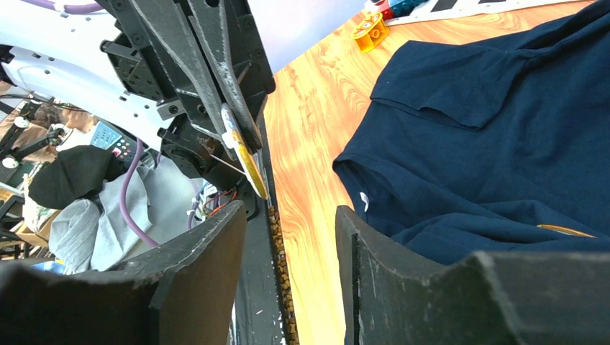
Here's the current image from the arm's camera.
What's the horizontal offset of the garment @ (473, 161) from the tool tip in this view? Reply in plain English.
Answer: That's 17.5cm to the right.
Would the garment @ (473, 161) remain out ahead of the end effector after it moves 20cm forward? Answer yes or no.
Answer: no
